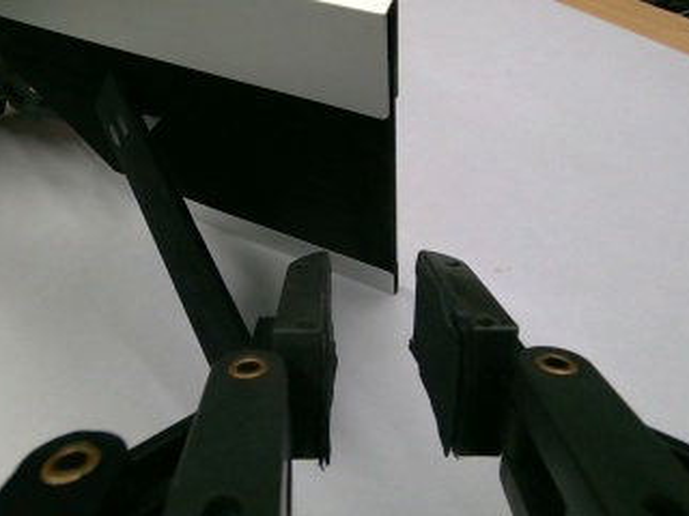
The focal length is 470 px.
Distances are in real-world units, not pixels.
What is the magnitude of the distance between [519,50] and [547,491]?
35.1 cm

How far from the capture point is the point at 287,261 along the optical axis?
0.776 feet

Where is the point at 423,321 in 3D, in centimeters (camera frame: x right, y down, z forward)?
(1.6, 1.3, 9.7)

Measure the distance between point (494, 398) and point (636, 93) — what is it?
327 millimetres

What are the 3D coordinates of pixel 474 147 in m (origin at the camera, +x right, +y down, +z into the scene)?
(0.079, -0.067, 0.286)

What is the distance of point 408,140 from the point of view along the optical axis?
0.947 ft

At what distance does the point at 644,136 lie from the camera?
29.4 centimetres

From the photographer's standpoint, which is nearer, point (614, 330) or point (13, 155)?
point (614, 330)

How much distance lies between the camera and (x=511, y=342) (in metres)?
0.07

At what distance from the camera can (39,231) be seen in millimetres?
247

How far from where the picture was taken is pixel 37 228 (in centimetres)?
24.7

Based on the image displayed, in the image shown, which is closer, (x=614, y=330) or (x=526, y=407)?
(x=526, y=407)

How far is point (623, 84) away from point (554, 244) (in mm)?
159

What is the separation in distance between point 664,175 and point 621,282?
0.09m

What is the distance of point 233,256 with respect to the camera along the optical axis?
238mm

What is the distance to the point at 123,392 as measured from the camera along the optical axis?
0.20 m

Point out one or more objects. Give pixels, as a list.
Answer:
- stand leg (169,235)

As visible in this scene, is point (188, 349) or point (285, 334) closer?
point (285, 334)
